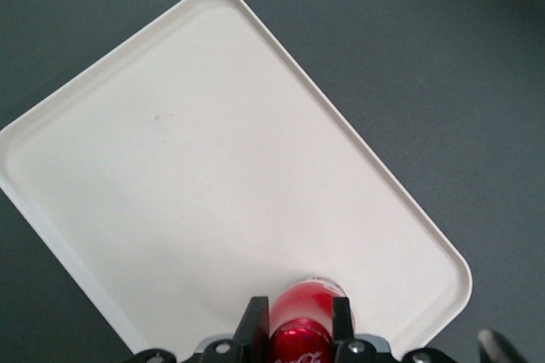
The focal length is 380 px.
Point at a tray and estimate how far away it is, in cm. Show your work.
Location: (190, 177)
Endpoints: (110, 323), (348, 123)
Size in the image = √((348 − 110)² + (323 − 123)²) = 311 px
True size ≈ 26.2 cm
Depth = focal length × true size ÷ size in the image = 380 × 26.2 ÷ 311 = 32.0 cm
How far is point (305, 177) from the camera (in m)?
0.336
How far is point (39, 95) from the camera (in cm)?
32.6
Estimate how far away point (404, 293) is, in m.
0.331
